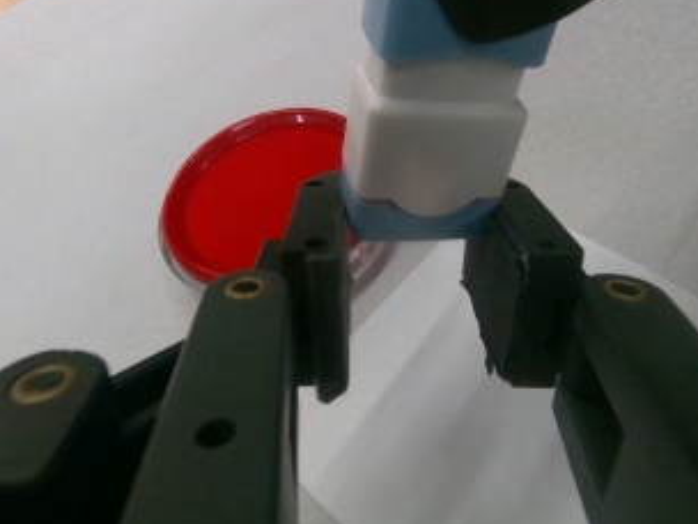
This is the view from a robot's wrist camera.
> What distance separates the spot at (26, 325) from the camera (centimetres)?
Around 17.5 centimetres
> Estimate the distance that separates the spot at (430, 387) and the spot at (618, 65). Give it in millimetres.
Around 146 millimetres
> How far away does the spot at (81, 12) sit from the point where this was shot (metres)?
Around 0.301 metres
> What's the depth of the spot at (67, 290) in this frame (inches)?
Around 7.1 inches
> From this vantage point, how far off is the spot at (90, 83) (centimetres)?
Around 25.3 centimetres
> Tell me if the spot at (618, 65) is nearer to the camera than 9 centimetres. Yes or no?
No
